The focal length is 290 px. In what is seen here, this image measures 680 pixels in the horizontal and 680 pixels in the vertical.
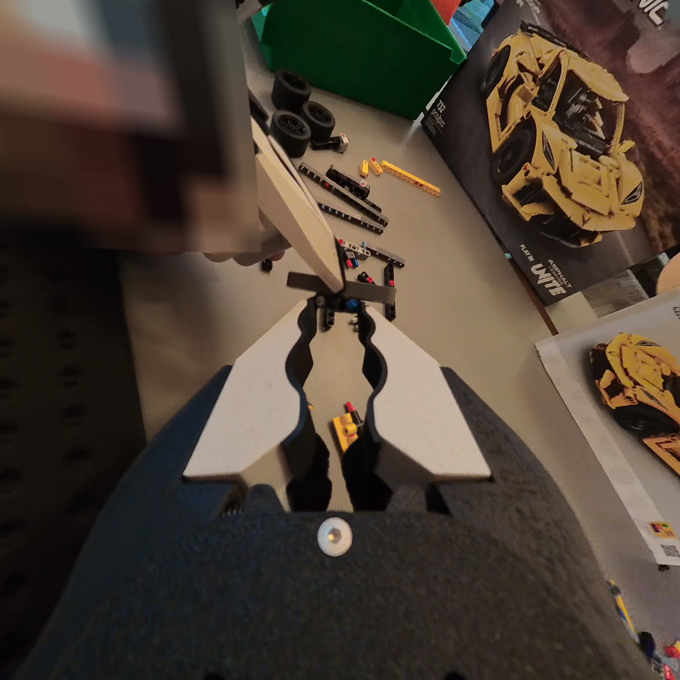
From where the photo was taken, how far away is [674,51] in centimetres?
28.9

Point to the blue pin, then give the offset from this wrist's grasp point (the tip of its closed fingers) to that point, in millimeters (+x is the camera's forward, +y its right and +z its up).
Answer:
(351, 304), offset (-10, 7, 2)

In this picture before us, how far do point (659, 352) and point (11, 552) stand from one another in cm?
49.8

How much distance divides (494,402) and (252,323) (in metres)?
0.263

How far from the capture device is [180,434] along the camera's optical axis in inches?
2.85

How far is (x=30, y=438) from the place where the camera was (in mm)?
133

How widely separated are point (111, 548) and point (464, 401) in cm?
8.5

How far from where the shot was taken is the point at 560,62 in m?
0.352

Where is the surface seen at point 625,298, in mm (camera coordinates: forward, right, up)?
(1772, 1777, 259)

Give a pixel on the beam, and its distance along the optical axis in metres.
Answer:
(371, 290), 0.141 metres

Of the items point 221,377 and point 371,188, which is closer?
point 221,377

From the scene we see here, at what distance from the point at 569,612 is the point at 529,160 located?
51.9 centimetres

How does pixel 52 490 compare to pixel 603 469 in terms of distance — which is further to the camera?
pixel 603 469

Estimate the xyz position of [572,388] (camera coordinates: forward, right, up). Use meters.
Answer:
(0.354, 0.288, -0.060)

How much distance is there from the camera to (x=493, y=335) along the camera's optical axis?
14.01 inches

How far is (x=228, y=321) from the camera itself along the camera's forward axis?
21.8 cm

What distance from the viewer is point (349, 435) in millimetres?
217

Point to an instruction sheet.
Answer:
[625, 404]

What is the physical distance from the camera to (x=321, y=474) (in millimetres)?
202

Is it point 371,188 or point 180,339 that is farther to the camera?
point 371,188

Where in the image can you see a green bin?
[360, 55]
